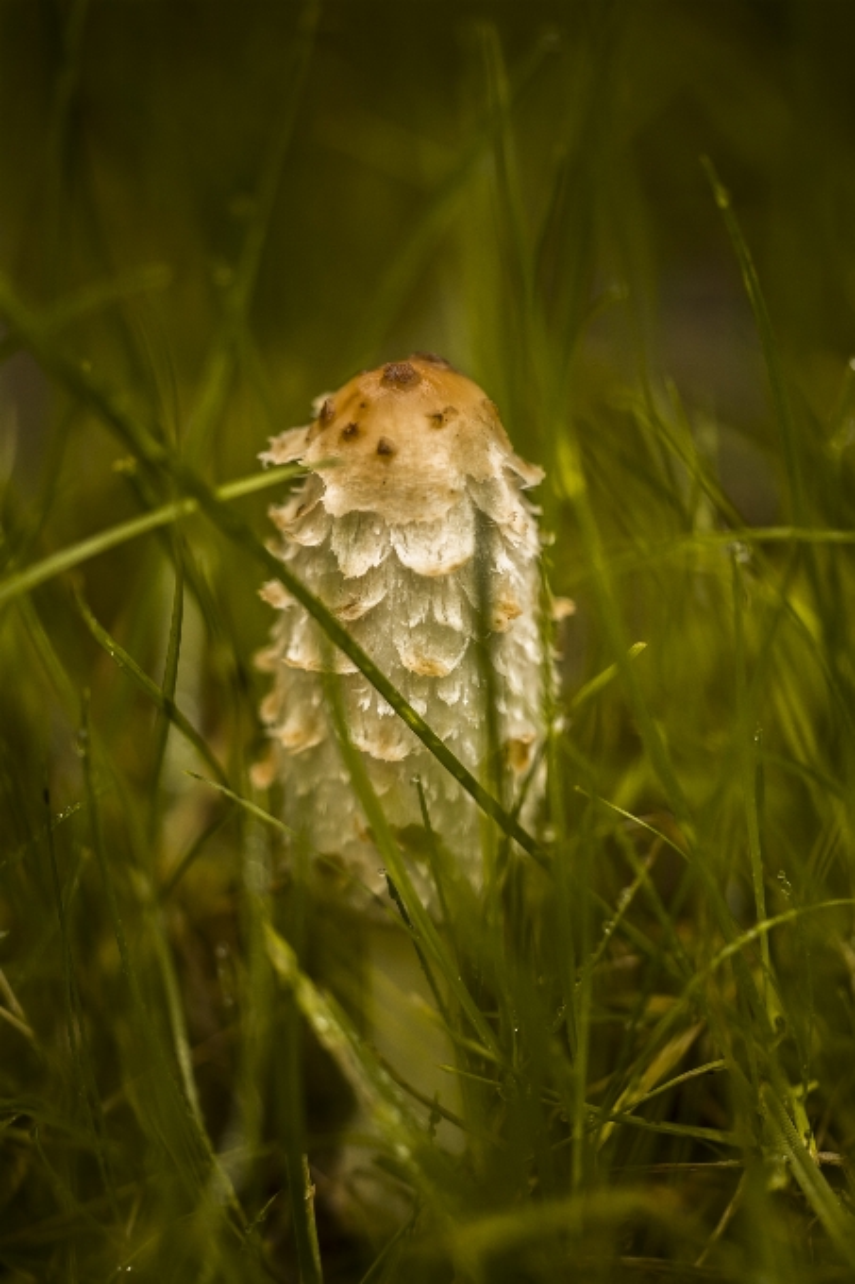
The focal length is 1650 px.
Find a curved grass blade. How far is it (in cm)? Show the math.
Location: (150, 688)
Opposite edges: (74, 595), (227, 782)
Size in the image = sqrt((227 - 74)^2 + (782 - 595)^2) = 242 px
Actual size: about 3.6 cm
Depth = focal length * actual size / size in the image = 1650 * 3.6 / 242 = 24.5 cm
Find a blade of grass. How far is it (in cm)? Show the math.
Location: (402, 871)
Opposite edges: (327, 678), (493, 1052)
Size in the image = sqrt((493 - 327)^2 + (1052 - 678)^2) = 409 px
Actual size: about 5.8 cm
Depth = focal length * actual size / size in the image = 1650 * 5.8 / 409 = 23.4 cm
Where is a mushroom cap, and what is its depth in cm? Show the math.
Location: (402, 442)
Opposite edges: (263, 456), (506, 437)
Size in the image = sqrt((506 - 263)^2 + (456 - 437)^2) = 244 px
Actual size: about 3.7 cm
Depth = focal length * actual size / size in the image = 1650 * 3.7 / 244 = 25.0 cm
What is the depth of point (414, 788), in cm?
25.9
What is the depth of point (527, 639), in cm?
26.4
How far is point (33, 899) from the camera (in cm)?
26.2
